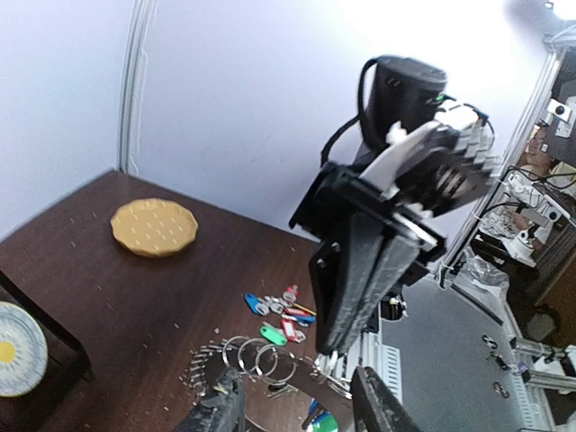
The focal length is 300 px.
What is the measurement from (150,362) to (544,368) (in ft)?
3.03

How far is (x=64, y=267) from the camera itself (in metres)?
0.46

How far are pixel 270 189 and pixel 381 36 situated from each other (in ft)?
1.57

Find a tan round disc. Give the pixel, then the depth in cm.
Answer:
[154, 228], 62.7 cm

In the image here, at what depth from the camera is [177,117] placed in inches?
29.62

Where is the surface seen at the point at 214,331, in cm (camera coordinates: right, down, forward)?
(-13.8, 17.8, 47.4)

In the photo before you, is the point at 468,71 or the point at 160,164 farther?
the point at 160,164

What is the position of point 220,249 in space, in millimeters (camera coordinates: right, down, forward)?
(-170, 54, 653)

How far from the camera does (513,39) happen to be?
0.49 m

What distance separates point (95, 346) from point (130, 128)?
0.66 meters

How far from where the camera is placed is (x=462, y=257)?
947mm

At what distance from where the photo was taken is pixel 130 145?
2.663 ft

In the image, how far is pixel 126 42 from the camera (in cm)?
62.9

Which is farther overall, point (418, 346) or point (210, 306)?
point (418, 346)

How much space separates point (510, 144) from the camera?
0.60m

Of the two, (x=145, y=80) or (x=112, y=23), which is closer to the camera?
(x=112, y=23)

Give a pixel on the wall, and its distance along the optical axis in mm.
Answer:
(73, 90), 527 mm

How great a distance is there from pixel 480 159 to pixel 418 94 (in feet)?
0.34

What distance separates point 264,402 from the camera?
0.39 metres
